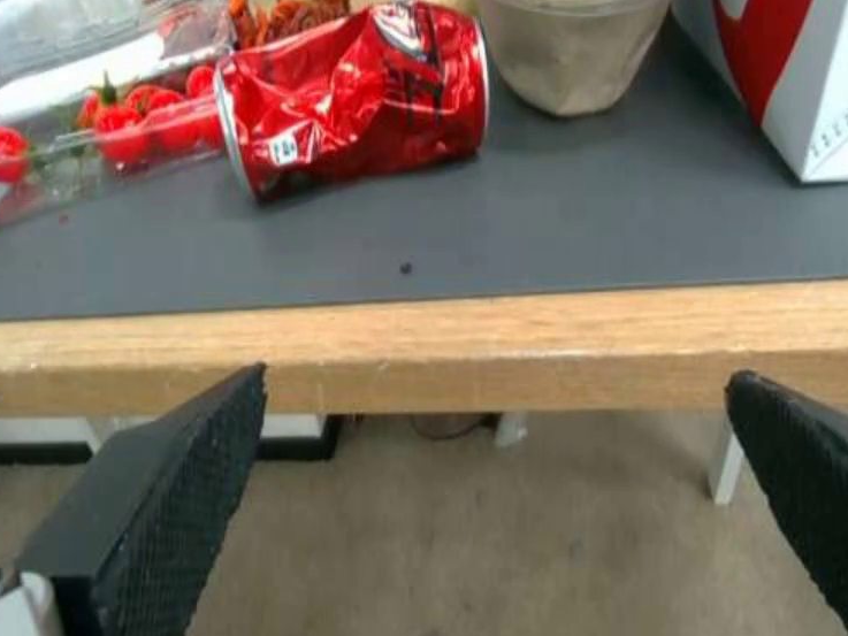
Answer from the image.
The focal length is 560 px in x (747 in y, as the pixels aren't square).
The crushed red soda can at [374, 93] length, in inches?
close to 5.3 in
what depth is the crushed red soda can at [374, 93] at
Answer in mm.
The camera is 286 mm from the crushed red soda can at [374, 93].
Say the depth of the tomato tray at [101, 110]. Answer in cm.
Approximately 34.4 cm.
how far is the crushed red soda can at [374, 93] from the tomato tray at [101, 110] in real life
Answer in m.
0.188 m or so.
